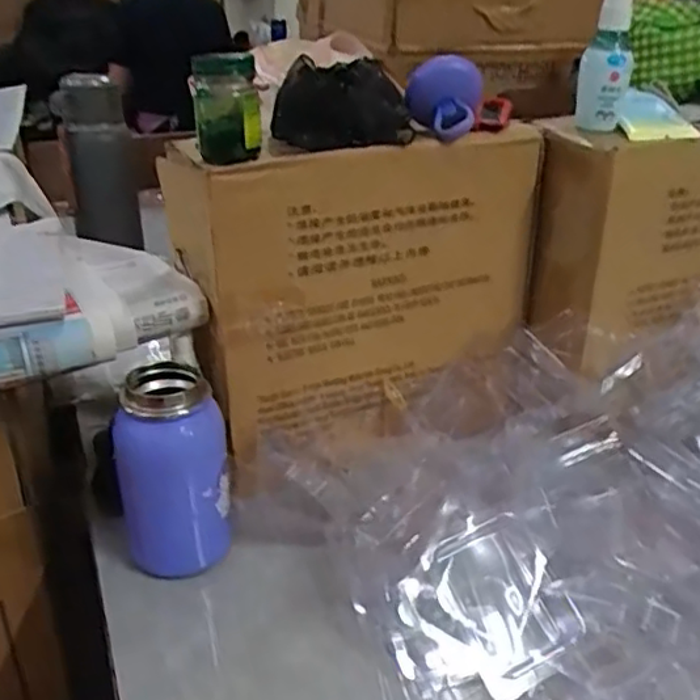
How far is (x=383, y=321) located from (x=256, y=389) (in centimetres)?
11.8

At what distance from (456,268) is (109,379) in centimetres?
35.5

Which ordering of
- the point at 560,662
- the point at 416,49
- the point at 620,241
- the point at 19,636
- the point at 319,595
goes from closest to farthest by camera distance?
the point at 560,662, the point at 319,595, the point at 620,241, the point at 19,636, the point at 416,49

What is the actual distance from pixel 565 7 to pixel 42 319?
625 mm

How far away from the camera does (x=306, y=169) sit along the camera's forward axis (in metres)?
0.520

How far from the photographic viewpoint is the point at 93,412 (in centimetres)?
74.3

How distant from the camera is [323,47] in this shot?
2.591ft

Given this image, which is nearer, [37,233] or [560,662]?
[560,662]

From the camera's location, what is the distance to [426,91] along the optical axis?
1.902ft

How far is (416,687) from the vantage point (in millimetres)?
445

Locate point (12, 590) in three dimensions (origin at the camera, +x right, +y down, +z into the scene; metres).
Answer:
(-0.294, 0.210, 0.653)

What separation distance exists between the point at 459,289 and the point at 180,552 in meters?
0.309

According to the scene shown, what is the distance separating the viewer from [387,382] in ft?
2.090

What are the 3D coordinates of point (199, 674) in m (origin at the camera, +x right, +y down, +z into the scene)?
(-0.091, 0.198, 0.456)

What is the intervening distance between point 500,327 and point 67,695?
21.64 inches

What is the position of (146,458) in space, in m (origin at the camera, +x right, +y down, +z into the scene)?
(-0.135, 0.072, 0.496)

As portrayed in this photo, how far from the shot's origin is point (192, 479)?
1.655ft

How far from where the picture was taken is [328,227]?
0.548 metres

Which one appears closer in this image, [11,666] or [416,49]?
[11,666]

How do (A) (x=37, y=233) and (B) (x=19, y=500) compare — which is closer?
(B) (x=19, y=500)

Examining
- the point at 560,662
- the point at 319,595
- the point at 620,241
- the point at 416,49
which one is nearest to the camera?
the point at 560,662

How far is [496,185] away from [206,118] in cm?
23.9

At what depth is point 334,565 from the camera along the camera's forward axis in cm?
54.4
